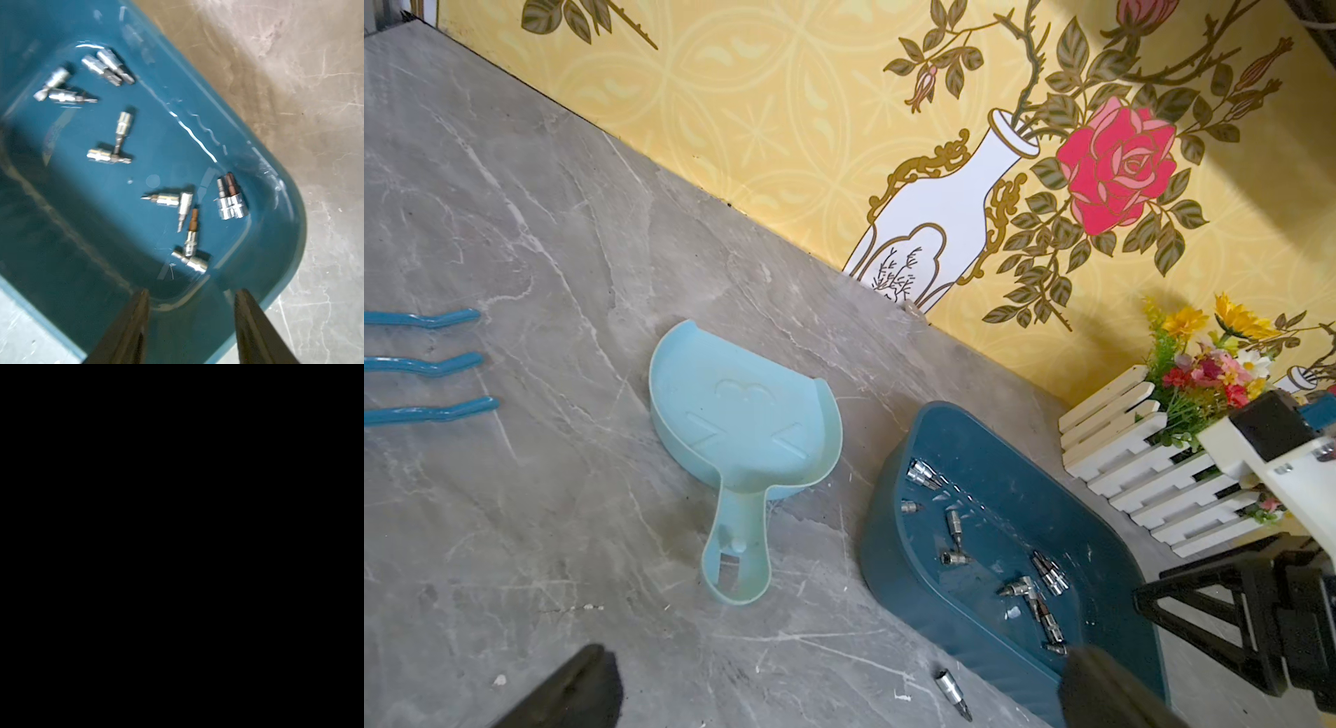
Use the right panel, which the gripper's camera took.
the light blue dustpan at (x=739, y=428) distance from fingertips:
26.0 centimeters
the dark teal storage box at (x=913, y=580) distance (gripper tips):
20.0 centimeters
